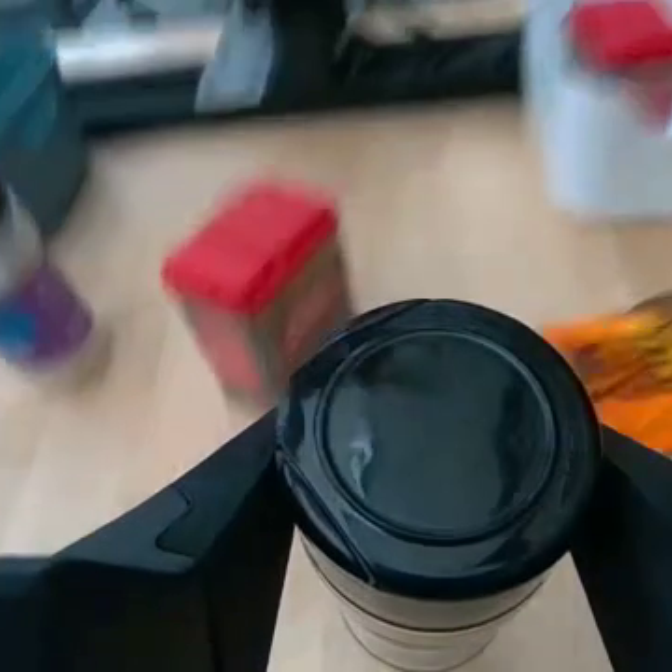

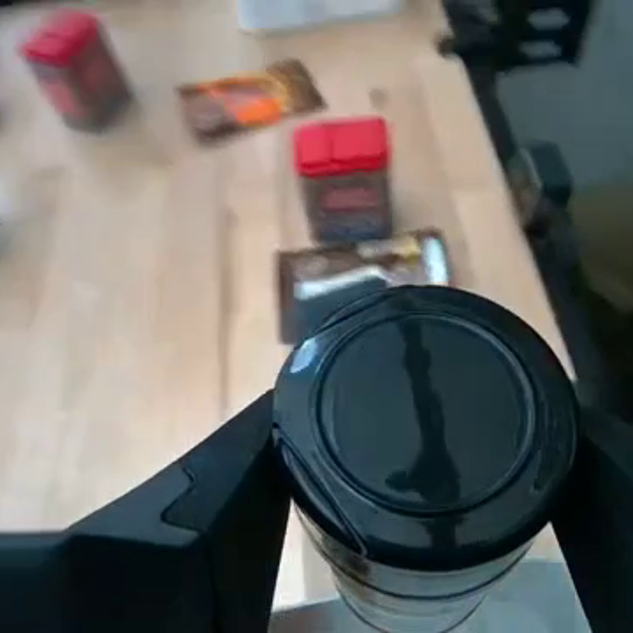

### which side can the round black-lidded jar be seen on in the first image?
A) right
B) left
A)

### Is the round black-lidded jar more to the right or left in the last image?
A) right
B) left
A)

